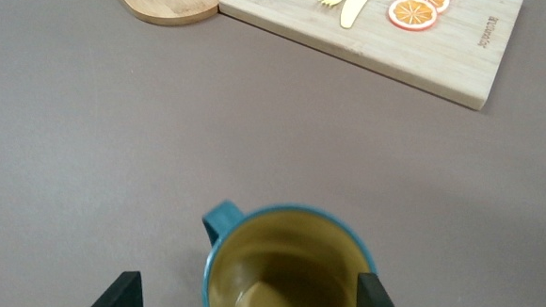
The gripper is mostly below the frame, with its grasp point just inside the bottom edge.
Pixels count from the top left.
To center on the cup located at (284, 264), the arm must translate right.
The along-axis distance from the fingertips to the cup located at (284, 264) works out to 0.061 metres.
